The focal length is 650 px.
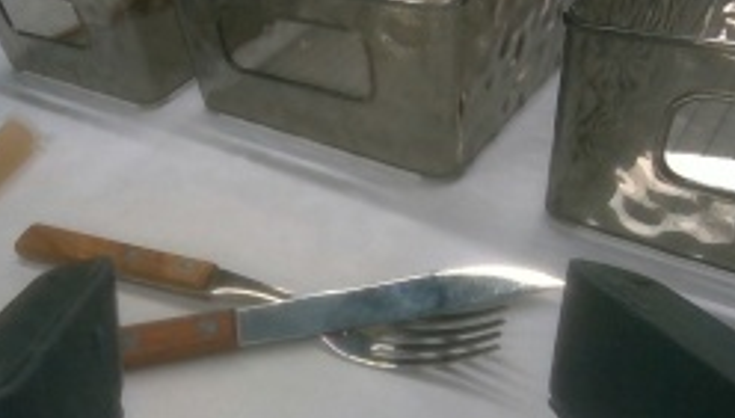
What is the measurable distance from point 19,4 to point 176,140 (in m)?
0.138

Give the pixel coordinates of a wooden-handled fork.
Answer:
(125, 256)

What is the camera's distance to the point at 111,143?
32.7 cm

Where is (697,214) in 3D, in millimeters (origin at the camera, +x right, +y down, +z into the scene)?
(101, 2, 215)

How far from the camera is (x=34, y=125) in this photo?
1.147 ft

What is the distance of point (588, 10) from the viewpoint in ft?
0.695

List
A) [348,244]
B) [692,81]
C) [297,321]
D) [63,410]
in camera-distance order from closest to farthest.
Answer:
[63,410]
[692,81]
[297,321]
[348,244]

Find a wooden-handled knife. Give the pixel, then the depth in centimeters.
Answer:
[348, 309], 21.6 centimeters

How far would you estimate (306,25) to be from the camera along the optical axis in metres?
0.281

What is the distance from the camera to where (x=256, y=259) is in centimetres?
25.0

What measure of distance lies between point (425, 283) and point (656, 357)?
0.141 metres

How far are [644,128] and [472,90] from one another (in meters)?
0.068

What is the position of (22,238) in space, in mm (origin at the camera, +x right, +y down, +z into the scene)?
(-148, 12, 259)

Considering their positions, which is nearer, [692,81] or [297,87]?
[692,81]

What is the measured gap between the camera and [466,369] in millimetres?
204

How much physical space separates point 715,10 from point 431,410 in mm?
282

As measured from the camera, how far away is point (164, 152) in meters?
0.315

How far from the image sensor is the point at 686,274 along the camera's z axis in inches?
8.91

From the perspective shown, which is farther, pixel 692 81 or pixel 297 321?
pixel 297 321
